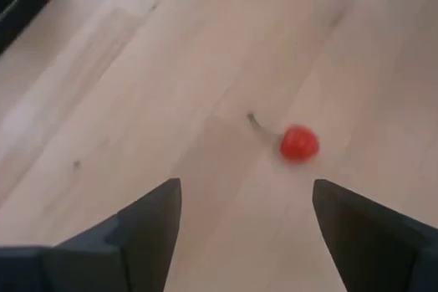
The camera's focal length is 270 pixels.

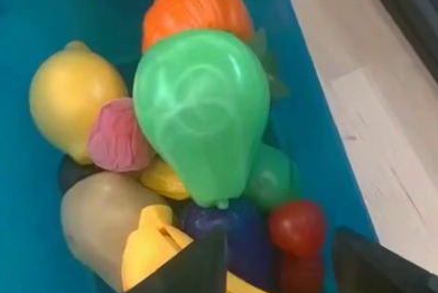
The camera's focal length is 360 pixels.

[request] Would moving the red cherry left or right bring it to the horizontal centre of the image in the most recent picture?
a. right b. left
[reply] b. left
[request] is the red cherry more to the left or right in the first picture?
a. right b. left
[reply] a. right
